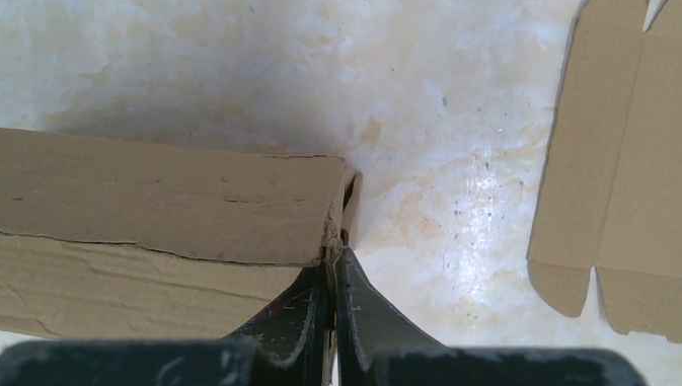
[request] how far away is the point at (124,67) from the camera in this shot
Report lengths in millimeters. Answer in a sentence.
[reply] Measured from the camera, the point at (124,67) is 335 mm away.
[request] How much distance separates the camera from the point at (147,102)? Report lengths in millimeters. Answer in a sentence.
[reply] Along the camera's viewing axis, the point at (147,102) is 338 mm out.
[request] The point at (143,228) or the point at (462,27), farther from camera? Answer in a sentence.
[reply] Depth comparison of the point at (143,228) and the point at (462,27): the farther is the point at (462,27).
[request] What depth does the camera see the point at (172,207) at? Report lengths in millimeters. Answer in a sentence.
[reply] From where the picture was taken, the point at (172,207) is about 163 mm away.
